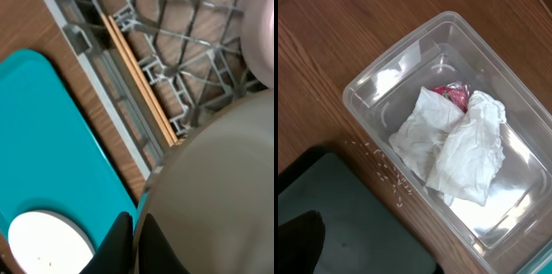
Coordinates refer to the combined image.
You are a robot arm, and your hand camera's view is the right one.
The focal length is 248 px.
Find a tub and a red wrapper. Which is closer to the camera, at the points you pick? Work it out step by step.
Tub: pixel (392, 65), depth ≈ 32.2 cm
Red wrapper: pixel (454, 92), depth ≈ 38.7 cm
Comparison: 32.2 < 38.7
Closer: tub
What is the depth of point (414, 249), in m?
0.378
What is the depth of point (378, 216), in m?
0.379
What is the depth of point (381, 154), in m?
0.392
